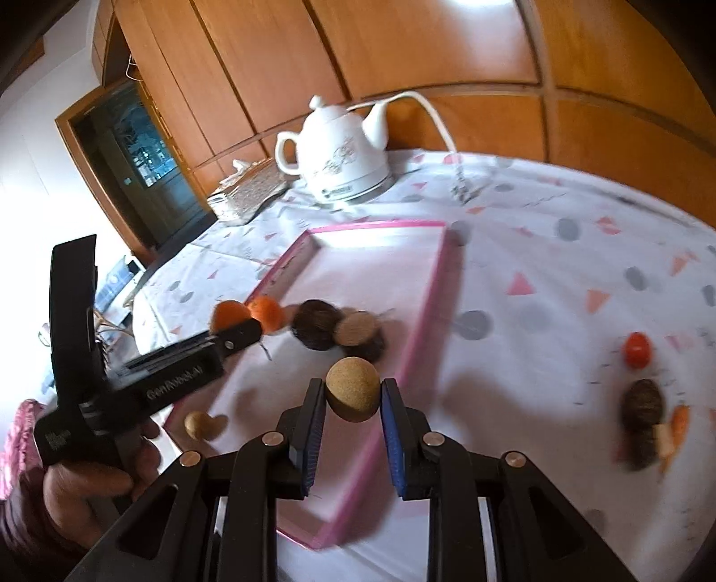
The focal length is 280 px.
> please estimate depth for the small tan round fruit at (352, 388)
1: 4.3 inches
2: 20.7 inches
3: 9.5 inches
1
> If I'm looking through this camera, how far away is the spot at (493, 99)?
1: 6.1 inches
2: 3.3 inches
3: 11.4 inches
3
> Camera-to-spot at (263, 395) range?
1: 4.0 inches
2: 8.8 inches
3: 0.8 inches
4: 1.8 inches
2
> Are the camera and the spot at (300, 360) less than 6 inches apart?
1: Yes
2: No
2
> Estimate how far from the lens the spot at (335, 406) is.
1: 4.4 inches
2: 9.2 inches
1
> How far does the spot at (300, 184) lie from the point of view of this shot?
1: 41.5 inches
2: 13.8 inches
3: 23.9 inches
3
